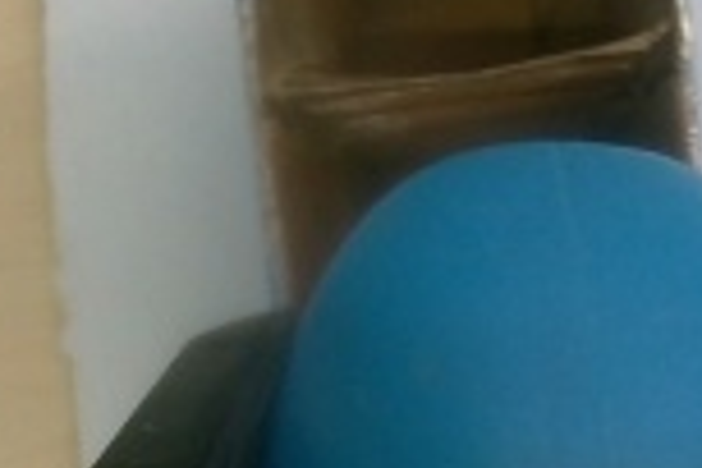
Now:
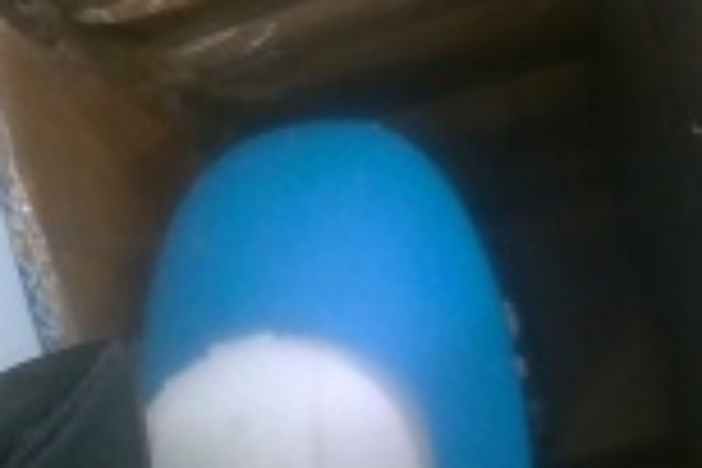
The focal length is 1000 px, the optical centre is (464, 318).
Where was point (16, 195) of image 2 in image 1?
[272, 222]
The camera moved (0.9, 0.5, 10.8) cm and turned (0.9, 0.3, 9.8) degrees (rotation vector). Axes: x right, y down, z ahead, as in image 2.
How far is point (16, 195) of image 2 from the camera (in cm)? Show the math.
Same point in image 1: (272, 222)
Lens distortion: small
With the camera's turn undone = (272, 222) rotated by (-0.9, -0.3, -9.8) degrees = (255, 272)
Parallax in x = 255 − 16 = 239 px
Pixels from centre = 255 − 464 = -209 px
Depth = (focal length × move right − pixels from centre × move ahead) / parallax = (1000 × 0.9 − (-209) × 10.8) / 239 = (900 − (-2257.2)) / 239 = 3157.2 / 239 = 13.2 cm
